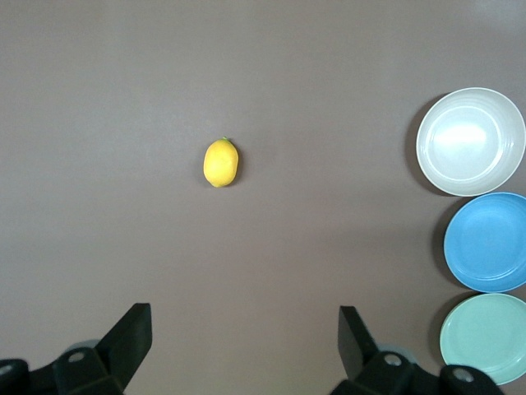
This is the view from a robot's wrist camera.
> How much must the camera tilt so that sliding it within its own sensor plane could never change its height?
roughly 7°
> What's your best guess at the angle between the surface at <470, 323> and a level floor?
roughly 1°
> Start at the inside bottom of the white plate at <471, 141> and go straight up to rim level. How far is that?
roughly 13 mm
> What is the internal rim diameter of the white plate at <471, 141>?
roughly 183 mm
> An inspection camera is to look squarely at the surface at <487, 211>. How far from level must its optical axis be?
roughly 85°
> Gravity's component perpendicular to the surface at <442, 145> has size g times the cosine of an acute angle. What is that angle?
roughly 1°
